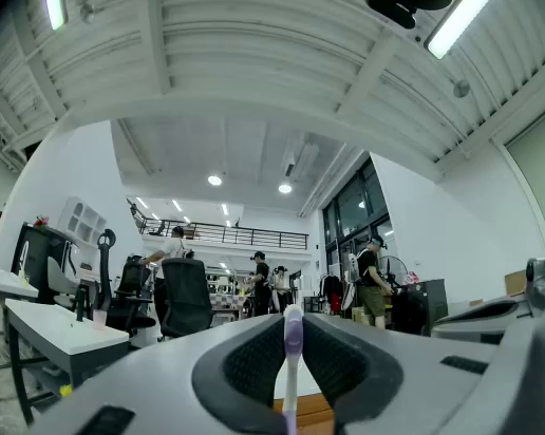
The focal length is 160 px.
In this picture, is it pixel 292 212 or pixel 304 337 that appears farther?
pixel 292 212

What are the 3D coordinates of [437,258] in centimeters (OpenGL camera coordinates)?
(261.7, -58.3, -170.0)

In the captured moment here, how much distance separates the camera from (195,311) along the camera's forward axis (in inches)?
39.39

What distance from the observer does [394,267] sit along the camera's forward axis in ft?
7.996

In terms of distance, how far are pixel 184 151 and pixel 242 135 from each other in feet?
7.820

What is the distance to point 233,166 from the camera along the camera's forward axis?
6451mm

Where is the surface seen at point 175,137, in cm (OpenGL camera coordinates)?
(-349.1, 289.9, -517.6)

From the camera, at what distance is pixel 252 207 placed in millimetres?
7593

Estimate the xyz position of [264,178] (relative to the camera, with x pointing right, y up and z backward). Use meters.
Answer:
(-0.358, 1.686, -6.967)

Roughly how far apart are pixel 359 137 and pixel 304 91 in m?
0.775

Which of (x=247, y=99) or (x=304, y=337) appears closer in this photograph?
(x=304, y=337)

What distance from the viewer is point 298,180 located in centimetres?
683.0

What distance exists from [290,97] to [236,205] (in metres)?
6.362

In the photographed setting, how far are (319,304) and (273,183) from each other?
213.25 inches

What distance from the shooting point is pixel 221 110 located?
143.6 centimetres

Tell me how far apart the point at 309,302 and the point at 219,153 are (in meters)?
6.874

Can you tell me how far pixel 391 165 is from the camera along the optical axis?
9.831 ft

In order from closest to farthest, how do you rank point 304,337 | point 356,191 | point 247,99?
point 304,337
point 247,99
point 356,191

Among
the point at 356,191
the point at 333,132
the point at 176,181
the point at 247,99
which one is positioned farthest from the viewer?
the point at 176,181

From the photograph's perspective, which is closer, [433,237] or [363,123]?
[363,123]

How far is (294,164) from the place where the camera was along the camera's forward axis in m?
5.129

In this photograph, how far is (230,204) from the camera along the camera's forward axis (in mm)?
7233

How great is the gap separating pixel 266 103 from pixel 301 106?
0.345m
